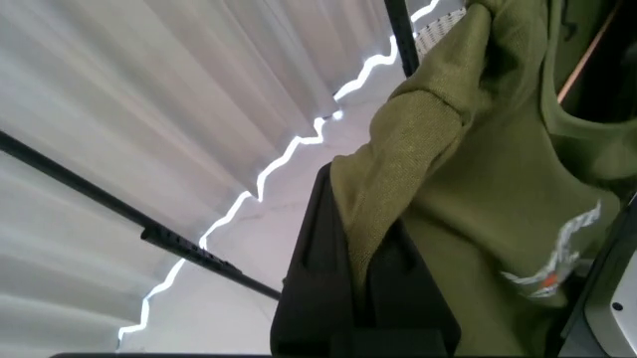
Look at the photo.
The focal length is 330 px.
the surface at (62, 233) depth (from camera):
1.1 metres
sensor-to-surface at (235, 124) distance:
1.4 metres
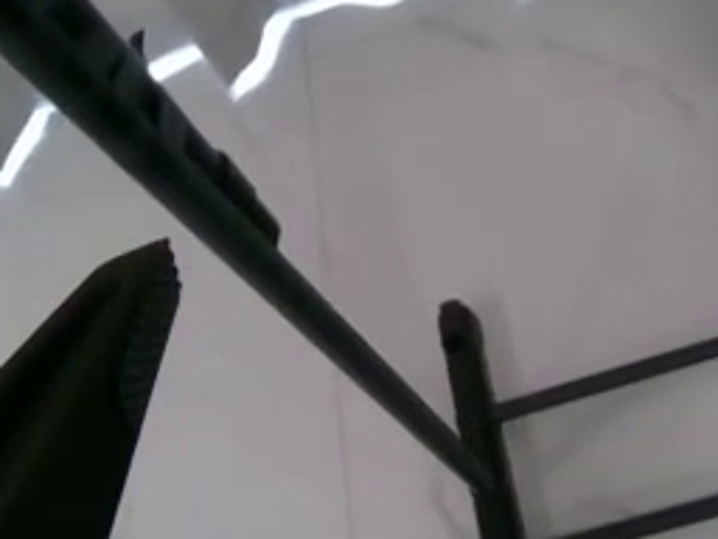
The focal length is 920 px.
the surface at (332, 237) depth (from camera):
1.1 metres
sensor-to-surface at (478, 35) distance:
1.1 metres
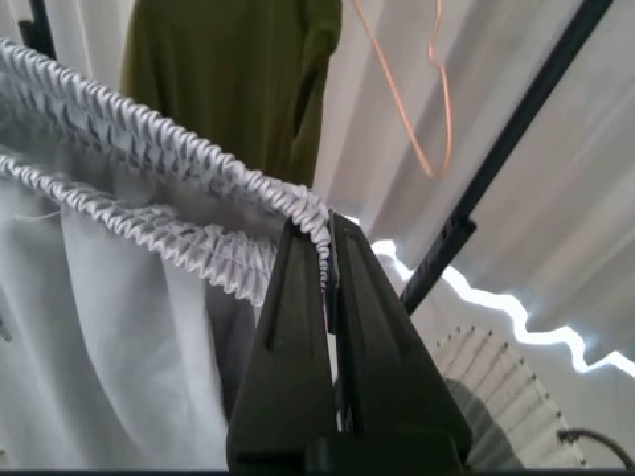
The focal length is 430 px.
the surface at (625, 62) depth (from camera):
0.9 metres
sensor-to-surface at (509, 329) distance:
1.4 metres
